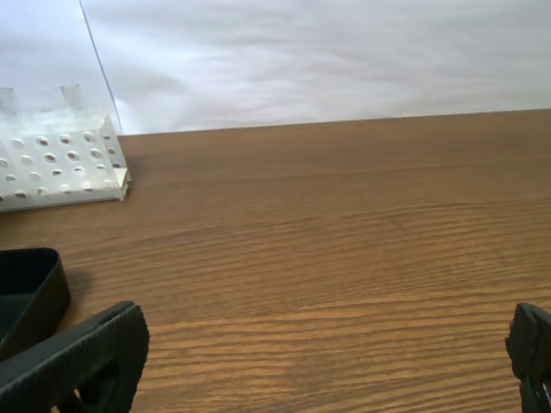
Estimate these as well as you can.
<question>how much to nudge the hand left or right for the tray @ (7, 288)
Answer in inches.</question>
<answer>10.7 in to the left</answer>
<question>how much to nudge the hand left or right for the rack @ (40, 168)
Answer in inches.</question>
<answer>12.7 in to the left</answer>
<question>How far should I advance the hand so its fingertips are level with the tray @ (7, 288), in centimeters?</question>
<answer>13.2 cm</answer>
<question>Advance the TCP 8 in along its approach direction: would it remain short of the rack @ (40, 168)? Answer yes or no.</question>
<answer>Yes</answer>
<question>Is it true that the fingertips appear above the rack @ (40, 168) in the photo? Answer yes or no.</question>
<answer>No</answer>
